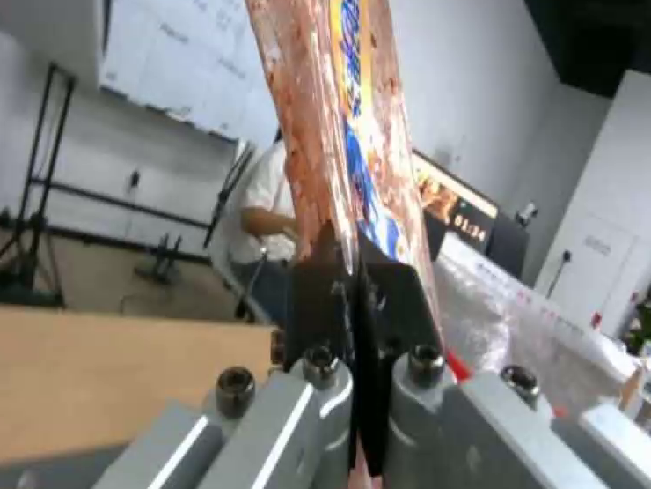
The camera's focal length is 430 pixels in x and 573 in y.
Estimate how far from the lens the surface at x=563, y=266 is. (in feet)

Roughly 17.9 ft.

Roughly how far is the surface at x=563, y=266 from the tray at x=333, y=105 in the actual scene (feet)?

Just about 20.0 ft.

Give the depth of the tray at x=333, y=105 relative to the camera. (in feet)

About 0.5 ft.

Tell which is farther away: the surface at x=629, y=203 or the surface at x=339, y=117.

The surface at x=629, y=203 is the more distant one.

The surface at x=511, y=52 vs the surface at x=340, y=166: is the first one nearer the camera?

no

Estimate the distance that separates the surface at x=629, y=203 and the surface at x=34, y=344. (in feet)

It comes to 19.9 ft.

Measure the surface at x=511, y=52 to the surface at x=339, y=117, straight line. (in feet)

The distance is about 19.9 ft.

